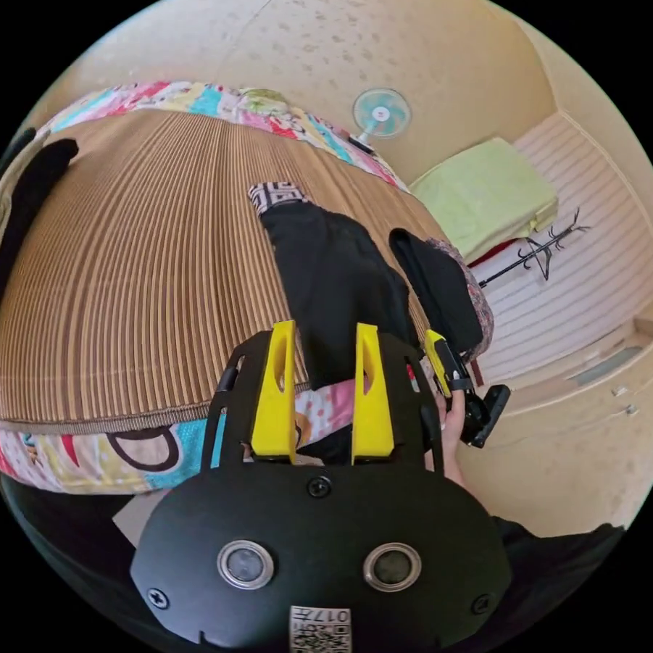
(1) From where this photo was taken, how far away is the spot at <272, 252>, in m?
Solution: Roughly 0.326 m.
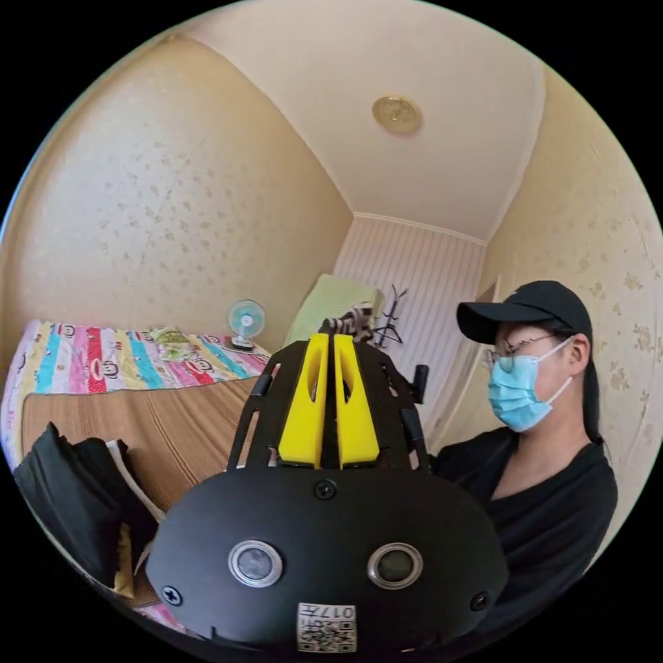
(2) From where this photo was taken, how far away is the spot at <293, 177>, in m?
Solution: Roughly 1.883 m.
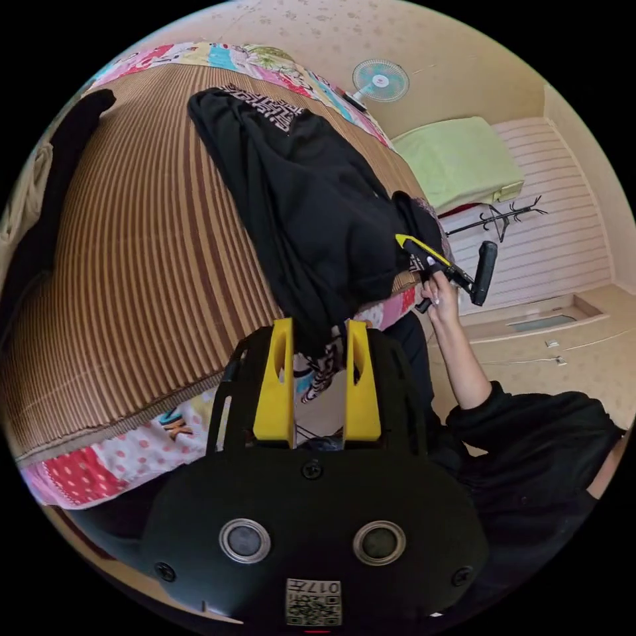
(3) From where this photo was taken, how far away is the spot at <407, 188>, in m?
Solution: Roughly 0.814 m.
